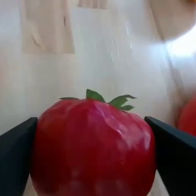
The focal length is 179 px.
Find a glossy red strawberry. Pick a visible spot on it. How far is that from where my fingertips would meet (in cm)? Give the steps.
Where the fingertips would meet: pixel (96, 129), depth ≈ 10.9 cm
Glossy red strawberry: pixel (92, 146), depth ≈ 7.3 cm
Ahead = object depth − fingertip depth = 7.3 − 10.9 = -3.6 cm
Right of the fingertips ≈ -0.5 cm
Down from the fingertips ≈ 0.1 cm
Distance = √(ahead² + right² + down²) = √((-3.6)² + (-0.5)² + 0.1²) = 3.6 cm
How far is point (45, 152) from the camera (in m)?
0.080
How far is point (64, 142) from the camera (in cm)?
7.5
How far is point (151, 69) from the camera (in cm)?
17.6
